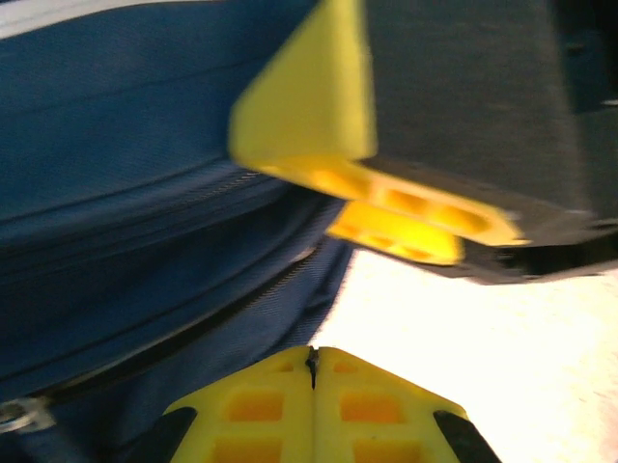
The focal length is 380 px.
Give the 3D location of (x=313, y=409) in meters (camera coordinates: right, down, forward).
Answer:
(0.001, 0.030, 0.064)

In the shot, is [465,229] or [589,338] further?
[589,338]

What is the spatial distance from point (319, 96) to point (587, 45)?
5.4 cm

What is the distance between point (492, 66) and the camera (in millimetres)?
68

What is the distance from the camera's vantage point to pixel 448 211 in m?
0.078

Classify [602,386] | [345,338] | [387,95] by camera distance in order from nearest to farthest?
[387,95]
[345,338]
[602,386]

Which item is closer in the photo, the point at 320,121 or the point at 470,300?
the point at 320,121

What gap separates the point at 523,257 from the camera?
111mm

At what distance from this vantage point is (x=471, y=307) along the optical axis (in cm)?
27.8

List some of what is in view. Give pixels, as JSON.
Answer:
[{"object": "blue fabric", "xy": [145, 193]}]

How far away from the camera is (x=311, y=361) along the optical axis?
0.269 ft

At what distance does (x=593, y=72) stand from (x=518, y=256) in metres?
0.055

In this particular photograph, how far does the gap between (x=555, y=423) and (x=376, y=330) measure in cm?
17.4

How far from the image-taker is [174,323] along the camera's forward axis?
107mm

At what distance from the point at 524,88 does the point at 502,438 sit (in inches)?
10.87

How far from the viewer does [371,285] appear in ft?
0.810

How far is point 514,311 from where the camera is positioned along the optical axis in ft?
0.970

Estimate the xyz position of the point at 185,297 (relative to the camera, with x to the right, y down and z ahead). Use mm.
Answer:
(-34, 19, 109)
